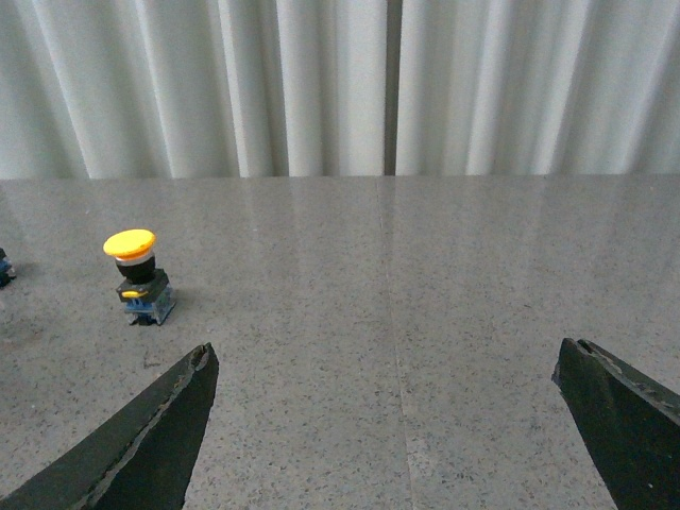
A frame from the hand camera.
Input: Camera distance of the spot at [486, 135]?
Output: 677 mm
Input: Can you tell how far the spot at [556, 454] is from the camera?
Output: 254 mm
Input: which of the spot at [250, 185] and the spot at [292, 405] does the camera see from farther away
Output: the spot at [250, 185]
Input: Can you measure the spot at [607, 83] to the spot at [320, 90]?
Output: 453 mm
Input: Which is closer to the camera if you compare the spot at [406, 320] and the spot at [607, 83]?
Output: the spot at [406, 320]
Input: From this vantage point, how far off is the spot at [320, 90]?
Output: 657 mm
